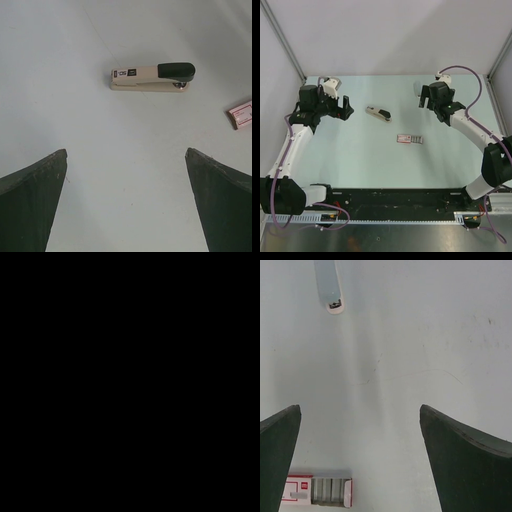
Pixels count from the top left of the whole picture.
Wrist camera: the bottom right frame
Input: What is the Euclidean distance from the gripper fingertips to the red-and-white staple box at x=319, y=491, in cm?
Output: 21.2
